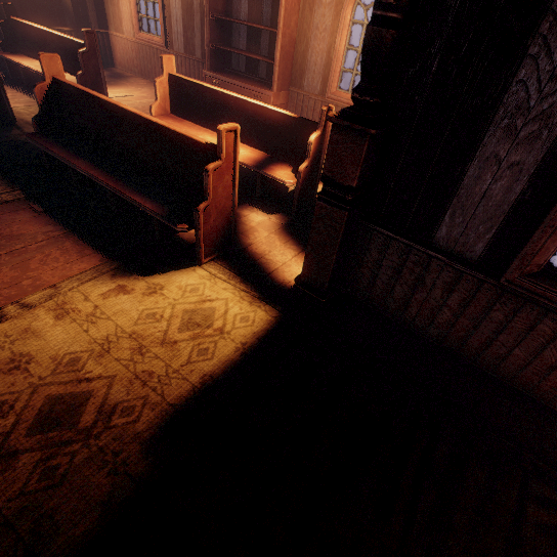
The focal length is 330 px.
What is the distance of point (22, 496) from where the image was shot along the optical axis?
175 centimetres

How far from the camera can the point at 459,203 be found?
95.1 inches

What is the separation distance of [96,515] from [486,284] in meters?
2.96

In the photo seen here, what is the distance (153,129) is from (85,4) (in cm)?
878

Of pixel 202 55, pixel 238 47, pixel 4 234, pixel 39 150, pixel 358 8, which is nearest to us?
pixel 4 234

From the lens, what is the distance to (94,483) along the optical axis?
1824mm

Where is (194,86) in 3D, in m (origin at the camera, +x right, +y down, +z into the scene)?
(-1.26, -2.87, 5.15)

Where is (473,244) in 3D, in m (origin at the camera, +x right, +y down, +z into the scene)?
(1.50, -0.26, 2.47)

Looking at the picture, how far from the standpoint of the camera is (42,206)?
156 inches

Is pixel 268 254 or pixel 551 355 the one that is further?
pixel 268 254

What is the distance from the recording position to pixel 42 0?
8470 millimetres

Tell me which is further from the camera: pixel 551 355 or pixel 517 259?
pixel 551 355

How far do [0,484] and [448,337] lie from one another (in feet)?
10.8

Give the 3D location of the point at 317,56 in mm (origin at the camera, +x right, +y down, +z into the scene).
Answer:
(775, -4252, 6529)

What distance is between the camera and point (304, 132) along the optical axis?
434cm

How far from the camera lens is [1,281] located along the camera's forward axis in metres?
3.00

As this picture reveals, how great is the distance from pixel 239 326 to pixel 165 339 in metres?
0.60

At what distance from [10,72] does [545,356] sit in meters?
11.0

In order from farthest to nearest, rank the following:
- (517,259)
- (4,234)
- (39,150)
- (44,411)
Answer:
(39,150) → (4,234) → (517,259) → (44,411)

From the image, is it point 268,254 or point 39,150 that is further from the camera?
point 39,150

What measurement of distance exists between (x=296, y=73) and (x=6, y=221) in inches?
231

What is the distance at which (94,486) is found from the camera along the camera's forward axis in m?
1.81

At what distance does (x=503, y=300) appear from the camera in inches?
97.3
